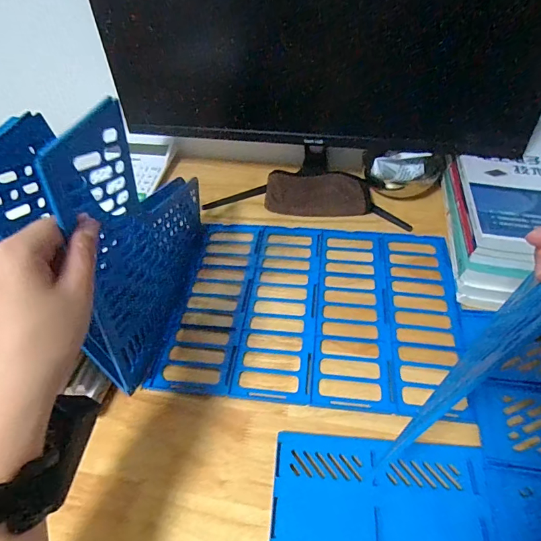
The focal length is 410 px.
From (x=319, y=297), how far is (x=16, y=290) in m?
0.326

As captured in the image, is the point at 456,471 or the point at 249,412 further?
the point at 249,412

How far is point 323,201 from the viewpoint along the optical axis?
582mm

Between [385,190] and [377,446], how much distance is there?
1.198 feet

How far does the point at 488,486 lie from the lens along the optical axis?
0.336 meters

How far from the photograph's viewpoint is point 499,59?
1.560 feet

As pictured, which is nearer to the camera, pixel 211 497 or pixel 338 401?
pixel 211 497

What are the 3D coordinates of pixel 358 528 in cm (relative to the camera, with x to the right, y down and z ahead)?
(6.9, 20.1, 32.3)

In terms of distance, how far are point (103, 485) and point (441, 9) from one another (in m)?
0.613

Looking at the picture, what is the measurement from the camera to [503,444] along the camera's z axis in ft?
1.165

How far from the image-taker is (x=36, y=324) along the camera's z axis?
0.733 ft

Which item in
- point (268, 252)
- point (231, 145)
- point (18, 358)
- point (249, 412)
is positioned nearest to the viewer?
point (18, 358)

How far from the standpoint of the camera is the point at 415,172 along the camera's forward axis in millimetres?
558

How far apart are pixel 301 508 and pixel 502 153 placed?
1.537 feet

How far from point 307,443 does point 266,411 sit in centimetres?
4.9

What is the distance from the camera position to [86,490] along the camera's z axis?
1.153 ft

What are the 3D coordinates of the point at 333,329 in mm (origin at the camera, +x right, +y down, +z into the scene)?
(70, 65, 458)

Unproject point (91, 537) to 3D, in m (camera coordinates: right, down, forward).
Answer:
(-0.142, 0.212, 0.330)

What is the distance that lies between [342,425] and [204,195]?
421 millimetres

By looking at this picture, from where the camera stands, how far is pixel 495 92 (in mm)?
495

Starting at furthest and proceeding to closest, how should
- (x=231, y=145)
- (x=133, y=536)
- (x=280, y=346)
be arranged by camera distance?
(x=231, y=145)
(x=280, y=346)
(x=133, y=536)

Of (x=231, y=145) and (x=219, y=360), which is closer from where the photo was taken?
(x=219, y=360)

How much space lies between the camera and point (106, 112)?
10.86 inches
